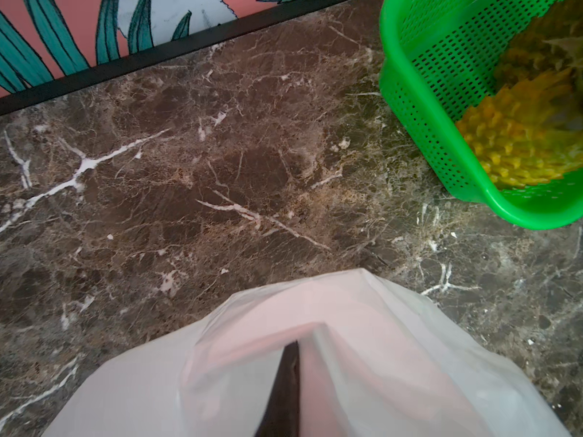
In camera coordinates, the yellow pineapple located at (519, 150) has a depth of 211 millimeters.
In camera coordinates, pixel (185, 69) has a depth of 305 millimeters.
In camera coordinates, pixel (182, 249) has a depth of 293 millimeters.
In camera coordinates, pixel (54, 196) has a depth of 289 millimeters.
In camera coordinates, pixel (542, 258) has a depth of 316 millimeters.
